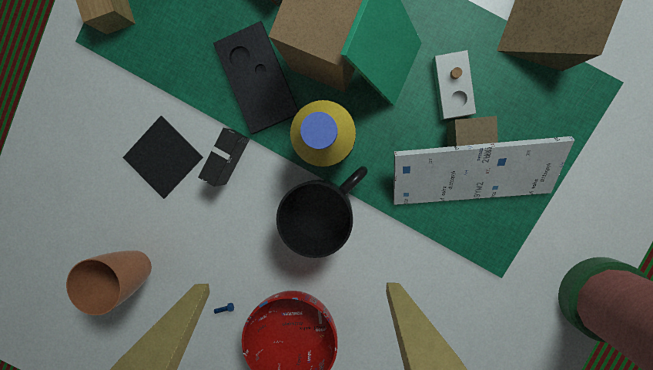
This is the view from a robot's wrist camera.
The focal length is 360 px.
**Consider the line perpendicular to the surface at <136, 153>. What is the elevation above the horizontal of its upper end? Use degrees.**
about 90°

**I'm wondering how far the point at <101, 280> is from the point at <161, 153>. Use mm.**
about 164mm

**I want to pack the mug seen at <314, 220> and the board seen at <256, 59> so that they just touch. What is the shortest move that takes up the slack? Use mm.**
about 76mm

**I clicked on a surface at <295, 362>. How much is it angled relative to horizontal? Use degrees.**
about 65°

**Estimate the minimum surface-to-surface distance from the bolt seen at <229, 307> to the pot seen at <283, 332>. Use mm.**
about 33mm

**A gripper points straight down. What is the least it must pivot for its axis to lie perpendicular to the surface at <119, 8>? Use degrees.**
about 90°

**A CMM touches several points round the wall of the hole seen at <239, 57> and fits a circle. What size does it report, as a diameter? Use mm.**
about 25mm

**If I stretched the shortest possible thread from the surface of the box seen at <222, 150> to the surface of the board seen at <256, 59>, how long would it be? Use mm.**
about 6mm

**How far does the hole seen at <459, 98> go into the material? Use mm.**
about 8mm

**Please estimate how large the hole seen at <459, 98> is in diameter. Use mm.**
about 17mm

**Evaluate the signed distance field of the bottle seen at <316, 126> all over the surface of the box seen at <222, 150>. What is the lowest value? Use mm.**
about 62mm

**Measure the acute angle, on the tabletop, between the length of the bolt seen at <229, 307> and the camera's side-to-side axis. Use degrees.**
about 16°

